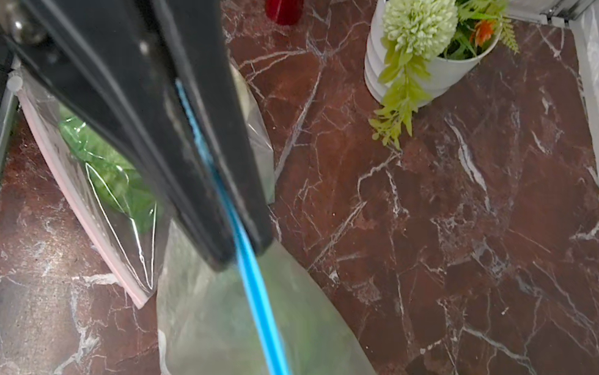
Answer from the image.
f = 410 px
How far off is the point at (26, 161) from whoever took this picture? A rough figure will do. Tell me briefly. About 42 cm.
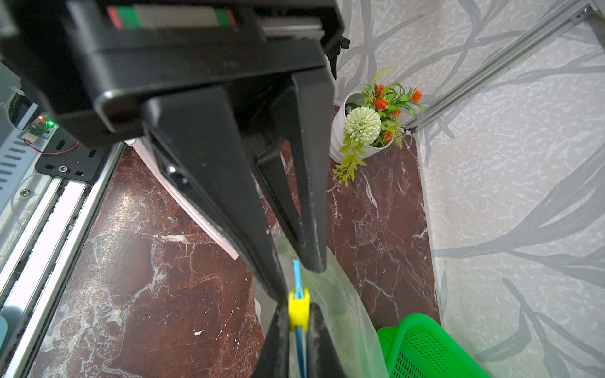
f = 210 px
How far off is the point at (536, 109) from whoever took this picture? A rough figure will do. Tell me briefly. About 44 cm.
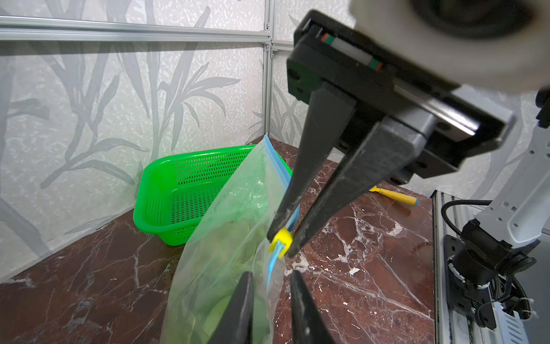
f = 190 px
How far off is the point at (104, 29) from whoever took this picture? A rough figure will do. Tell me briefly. About 38 cm.
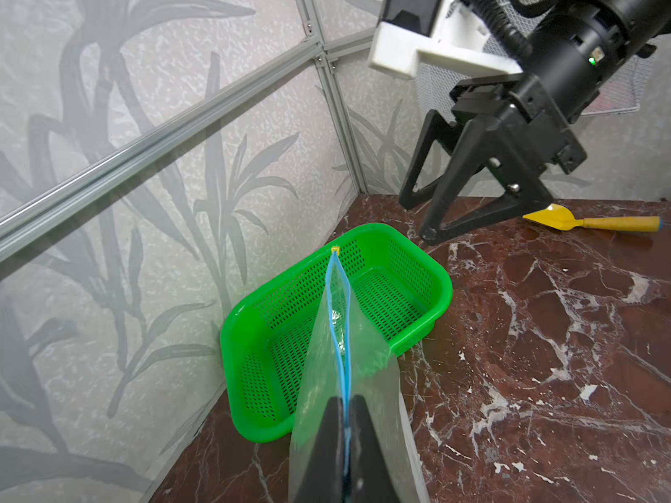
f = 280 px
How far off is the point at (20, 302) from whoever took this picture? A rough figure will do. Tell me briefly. About 36 cm.
